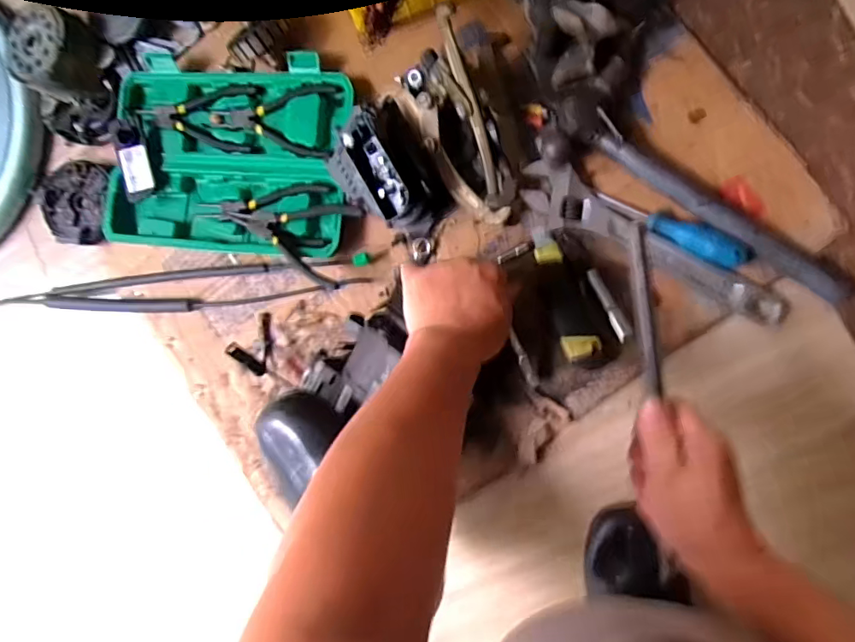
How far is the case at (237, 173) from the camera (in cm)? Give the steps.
Opposite edges: (106, 196), (344, 196)
Real size parallel to the image plane ≈ 28.0 cm
Size in pixels = 344 - 106 = 238 px
Focal length ≈ 520 px
Depth = focal length · real size / size in pixels = 520 · 28.0 / 238 = 61.2 cm
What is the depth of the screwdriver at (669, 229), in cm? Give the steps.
Opposite edges: (599, 192), (741, 266)
Real size parallel to the image plane ≈ 16.2 cm
Size in pixels = √((741 - 599)² + (266 - 192)²) = 160 px
Depth = focal length · real size / size in pixels = 520 · 16.2 / 160 = 52.6 cm
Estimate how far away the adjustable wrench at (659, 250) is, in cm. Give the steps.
Opposite edges: (522, 191), (788, 309)
Real size parallel to the image plane ≈ 29.8 cm
Size in pixels = √((788 - 522)² + (309 - 191)²) = 291 px
Depth = focal length · real size / size in pixels = 520 · 29.8 / 291 = 53.3 cm
